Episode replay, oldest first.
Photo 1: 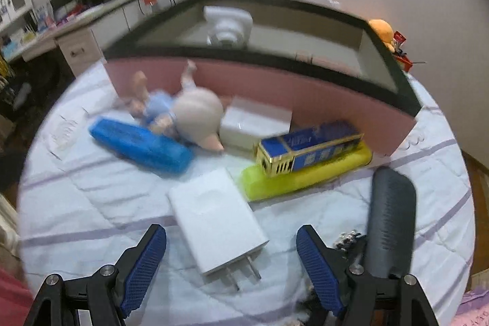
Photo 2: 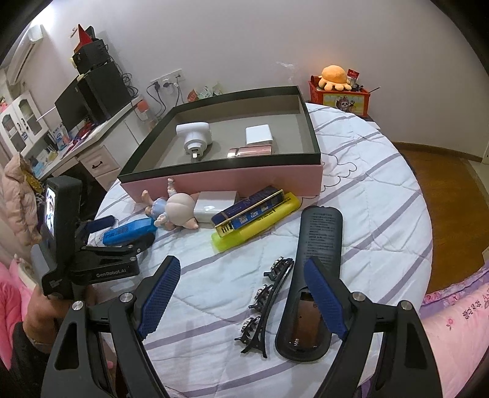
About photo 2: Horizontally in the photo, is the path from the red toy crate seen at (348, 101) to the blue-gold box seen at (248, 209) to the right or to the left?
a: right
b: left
b
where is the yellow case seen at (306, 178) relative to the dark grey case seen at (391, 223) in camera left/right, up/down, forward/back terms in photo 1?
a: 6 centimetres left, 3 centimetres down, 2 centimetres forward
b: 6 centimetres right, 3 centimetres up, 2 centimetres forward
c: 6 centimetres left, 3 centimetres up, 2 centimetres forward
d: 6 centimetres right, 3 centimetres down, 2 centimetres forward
c
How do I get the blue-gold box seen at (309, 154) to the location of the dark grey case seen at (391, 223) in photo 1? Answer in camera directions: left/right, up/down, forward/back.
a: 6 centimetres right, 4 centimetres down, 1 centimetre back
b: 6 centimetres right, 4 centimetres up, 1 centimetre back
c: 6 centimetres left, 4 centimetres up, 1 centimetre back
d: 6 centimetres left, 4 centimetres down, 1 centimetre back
a
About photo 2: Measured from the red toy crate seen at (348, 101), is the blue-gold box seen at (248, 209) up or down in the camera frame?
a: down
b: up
a
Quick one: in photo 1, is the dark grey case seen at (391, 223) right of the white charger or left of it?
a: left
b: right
b
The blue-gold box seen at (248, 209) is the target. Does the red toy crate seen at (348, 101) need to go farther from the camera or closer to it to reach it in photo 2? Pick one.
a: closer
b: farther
a
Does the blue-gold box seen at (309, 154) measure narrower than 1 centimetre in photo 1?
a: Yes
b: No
b
